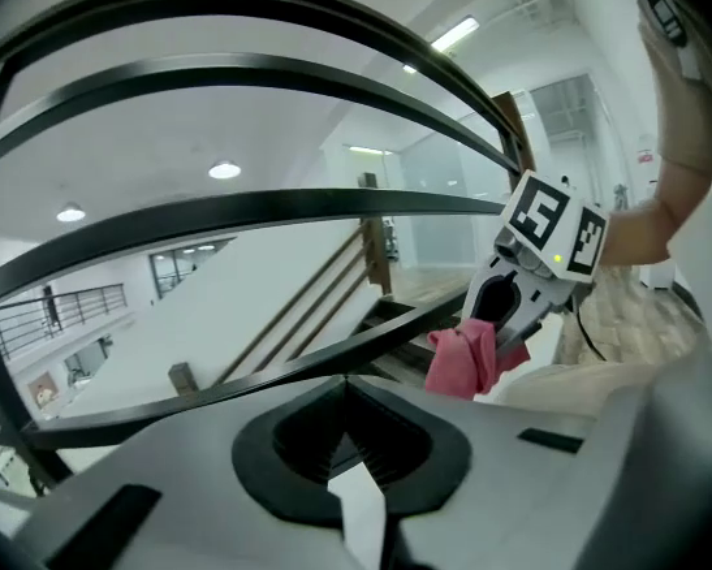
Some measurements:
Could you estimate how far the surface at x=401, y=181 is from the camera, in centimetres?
368.4 cm
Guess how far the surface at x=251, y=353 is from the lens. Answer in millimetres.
1518 mm
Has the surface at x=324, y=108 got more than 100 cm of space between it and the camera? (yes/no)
yes
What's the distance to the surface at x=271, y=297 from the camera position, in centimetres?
161.0 cm
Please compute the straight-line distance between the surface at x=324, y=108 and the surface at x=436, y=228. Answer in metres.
2.671 m
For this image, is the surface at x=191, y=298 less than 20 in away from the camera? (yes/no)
no
